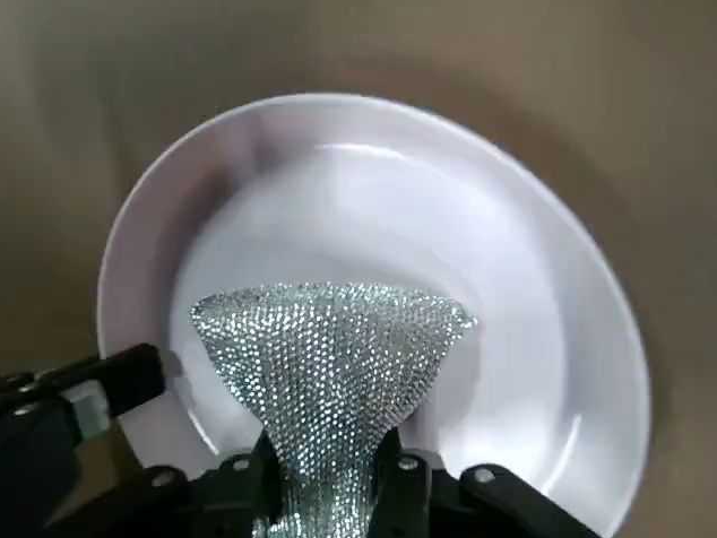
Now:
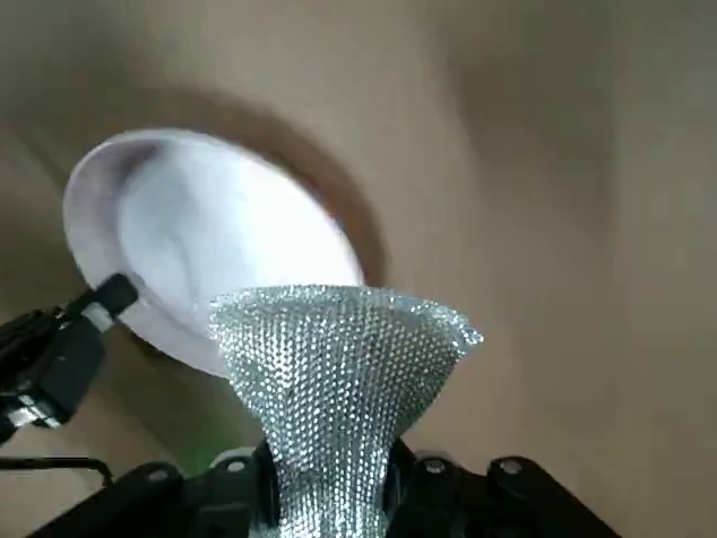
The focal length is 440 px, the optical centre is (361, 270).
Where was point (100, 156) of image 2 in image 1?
[224, 131]
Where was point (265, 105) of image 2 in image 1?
[548, 103]
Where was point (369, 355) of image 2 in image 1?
moved
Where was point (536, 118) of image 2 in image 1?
out of view
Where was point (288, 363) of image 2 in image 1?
moved
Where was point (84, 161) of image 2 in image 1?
[197, 130]
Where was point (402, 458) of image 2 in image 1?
on the gripper
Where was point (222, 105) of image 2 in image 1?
[465, 93]
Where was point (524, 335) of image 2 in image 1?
out of view
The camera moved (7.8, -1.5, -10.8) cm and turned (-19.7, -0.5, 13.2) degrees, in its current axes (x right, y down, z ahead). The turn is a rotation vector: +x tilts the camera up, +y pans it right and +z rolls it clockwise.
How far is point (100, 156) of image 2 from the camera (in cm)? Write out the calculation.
Same point in image 1: (224, 131)
Lens distortion: small
With the camera's turn undone = (224, 131) rotated by (19.7, 0.5, -13.2) degrees = (152, -17)
Shift in y = -17 − 156 = -173 px
Pixels from centre = -17 − 270 = -287 px
Depth = (focal length × move down − pixels from centre × move ahead) ÷ shift = (440 × (-1.5) − (-287) × (-10.8)) ÷ (-173) = (-660 − 3099.6) ÷ (-173) = -3759.6 ÷ (-173) = 21.7 cm
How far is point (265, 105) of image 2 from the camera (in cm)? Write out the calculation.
Same point in image 1: (548, 103)
Lens distortion: small
With the camera's turn undone = (548, 103) rotated by (19.7, 0.5, -13.2) degrees = (526, -160)
Shift in y = -160 − 105 = -265 px
Pixels from centre = -160 − 270 = -430 px
Depth = (focal length × move down − pixels from centre × move ahead) ÷ shift = (440 × (-1.5) − (-430) × (-10.8)) ÷ (-265) = (-660 − 4644) ÷ (-265) = -5304 ÷ (-265) = 20.0 cm
